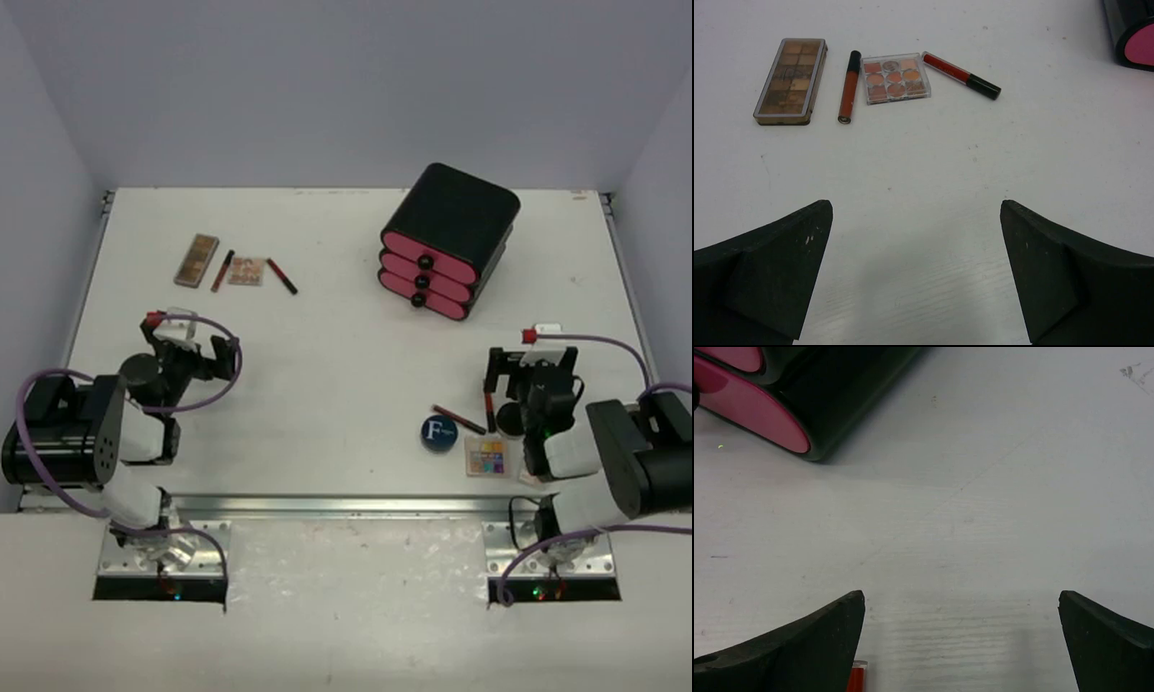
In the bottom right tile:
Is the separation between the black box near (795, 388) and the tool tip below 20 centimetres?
Yes

